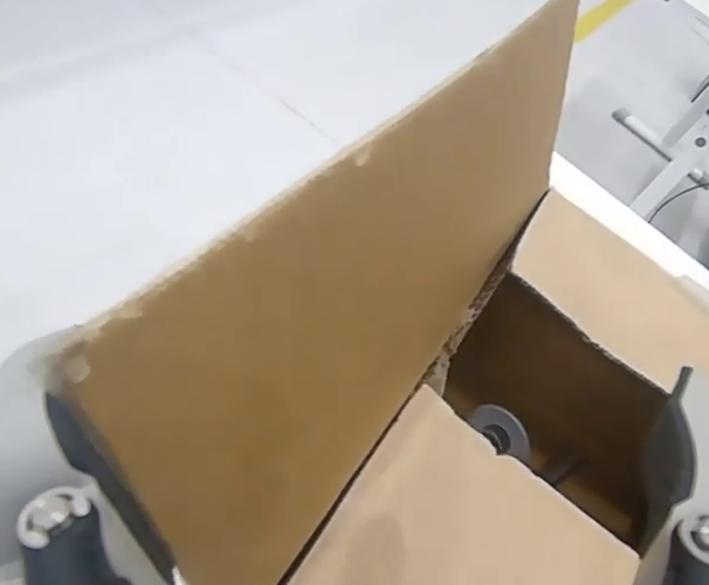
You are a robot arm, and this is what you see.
Depth check: is point (314, 14) in front of point (57, 310) from the camera's point of view?
No
For point (111, 501) and point (331, 85), whose distance to the camera is larger?
point (331, 85)
Depth of point (683, 23) from the viewer (centimeters)? Number only.
332.1
Estimate depth: point (116, 493). Use centimeters. Number only.
8.5
What is the true 3D distance from point (116, 493) to point (111, 501) (centimeters)? Number only.
0.2
Compute the depth of point (518, 252) in camera coordinates. Use centimeters. Number only.
29.2
Find the distance between point (314, 14) and point (683, 23). Use centimeters. Number only.
258.9
Work out how far point (57, 310) is from point (331, 85). Use centimeters. Number only.
108.3
